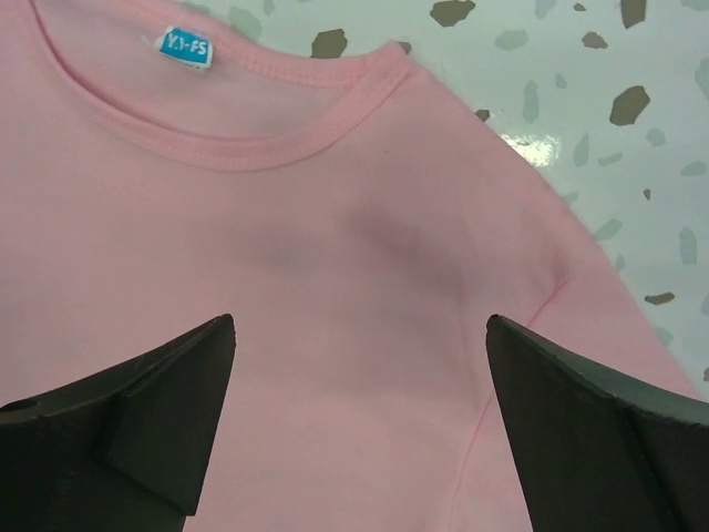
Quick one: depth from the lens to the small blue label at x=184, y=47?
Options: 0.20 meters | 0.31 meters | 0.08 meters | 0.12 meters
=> 0.20 meters
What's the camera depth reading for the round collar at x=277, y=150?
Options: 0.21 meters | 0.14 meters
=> 0.21 meters
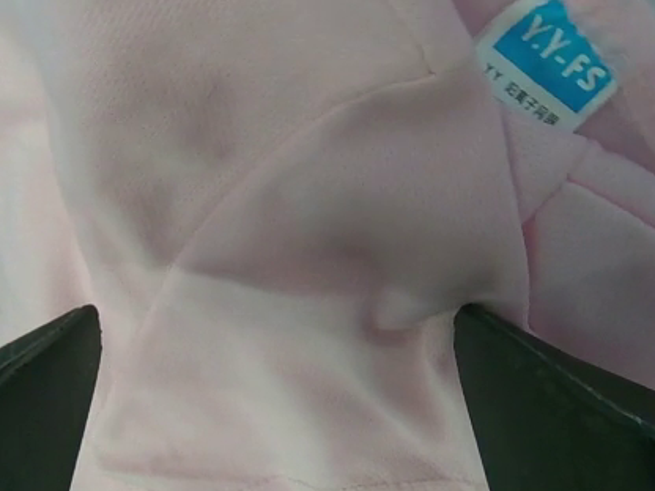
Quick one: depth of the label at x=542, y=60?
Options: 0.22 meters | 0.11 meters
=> 0.11 meters
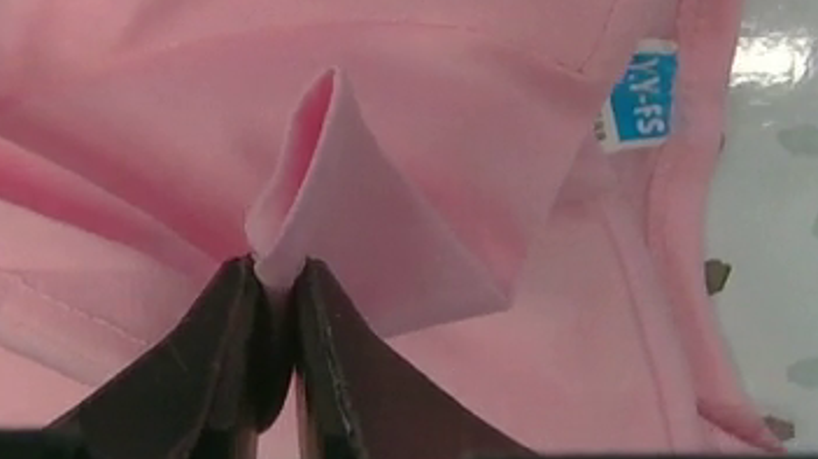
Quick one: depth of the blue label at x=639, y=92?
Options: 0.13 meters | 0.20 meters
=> 0.20 meters
